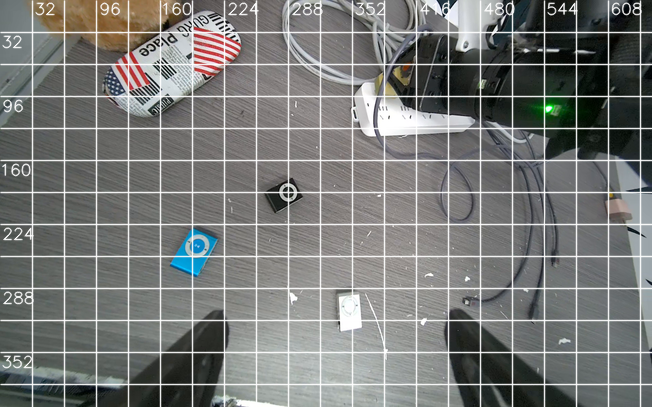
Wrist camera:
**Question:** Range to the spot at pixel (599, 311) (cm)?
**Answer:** 45.8 cm

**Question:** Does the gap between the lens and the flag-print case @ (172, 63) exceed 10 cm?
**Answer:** yes

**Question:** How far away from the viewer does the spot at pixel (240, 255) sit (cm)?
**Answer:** 26.1 cm

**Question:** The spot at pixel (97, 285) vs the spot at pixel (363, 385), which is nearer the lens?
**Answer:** the spot at pixel (97, 285)

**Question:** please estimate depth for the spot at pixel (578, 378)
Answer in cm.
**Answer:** 39.6 cm

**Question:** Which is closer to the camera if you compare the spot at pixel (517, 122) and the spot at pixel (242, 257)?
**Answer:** the spot at pixel (517, 122)

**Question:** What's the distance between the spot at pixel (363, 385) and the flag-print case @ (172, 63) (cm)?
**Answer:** 41.3 cm

